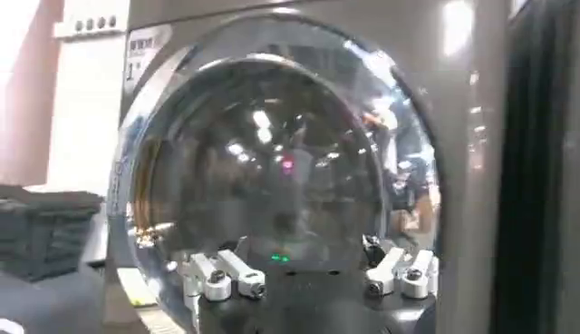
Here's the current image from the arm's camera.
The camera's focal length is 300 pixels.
Prompt: From where this photo was taken, how far away is the spot at (505,65)?
Response: approximately 0.365 m

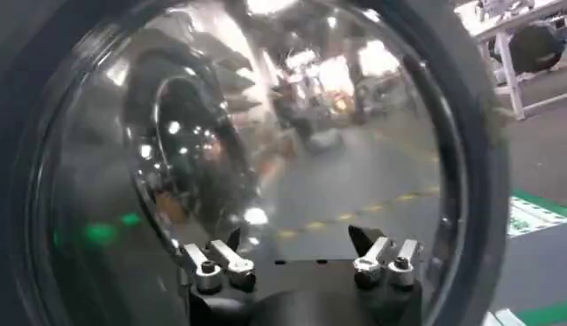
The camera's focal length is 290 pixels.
Prompt: From where this photo was taken, how far away is the spot at (528,71)?
Response: approximately 3.725 m

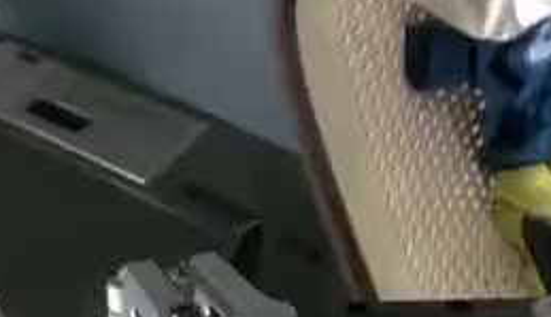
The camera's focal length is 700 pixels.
Prompt: From where this photo was taken, how far away is the basket at (345,105)?
Response: approximately 0.411 m

